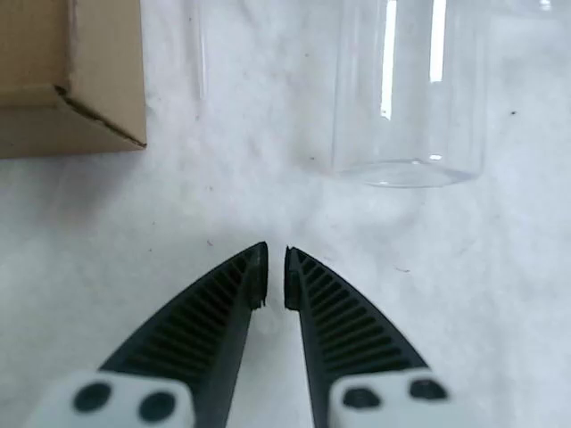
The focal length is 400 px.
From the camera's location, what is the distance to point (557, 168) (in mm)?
155

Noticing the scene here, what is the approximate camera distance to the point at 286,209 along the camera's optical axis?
0.496 ft

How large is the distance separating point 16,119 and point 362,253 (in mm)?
114

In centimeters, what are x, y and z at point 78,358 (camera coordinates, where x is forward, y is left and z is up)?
(15.0, 8.0, -5.3)

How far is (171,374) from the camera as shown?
0.085 m

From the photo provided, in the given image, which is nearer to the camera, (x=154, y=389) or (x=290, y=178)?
(x=154, y=389)

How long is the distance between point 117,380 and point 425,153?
12.4cm

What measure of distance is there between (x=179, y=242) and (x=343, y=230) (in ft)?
0.203

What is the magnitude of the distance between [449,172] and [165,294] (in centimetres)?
11.6

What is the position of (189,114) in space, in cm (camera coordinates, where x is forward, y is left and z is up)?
(15.5, 4.0, 3.8)

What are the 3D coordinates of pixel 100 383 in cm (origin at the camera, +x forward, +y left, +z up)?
(7.7, 3.7, -3.3)

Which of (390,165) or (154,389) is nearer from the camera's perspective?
(154,389)

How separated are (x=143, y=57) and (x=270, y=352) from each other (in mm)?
122

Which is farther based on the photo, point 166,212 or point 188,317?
point 166,212

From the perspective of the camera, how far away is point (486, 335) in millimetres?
148

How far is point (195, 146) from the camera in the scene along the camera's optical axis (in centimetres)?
15.4

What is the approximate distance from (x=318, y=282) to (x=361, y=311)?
17 mm

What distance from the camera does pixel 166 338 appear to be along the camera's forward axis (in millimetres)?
94

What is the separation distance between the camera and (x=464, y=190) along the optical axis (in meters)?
0.150

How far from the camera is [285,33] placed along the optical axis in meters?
0.158

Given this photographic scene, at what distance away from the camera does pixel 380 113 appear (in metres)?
0.152
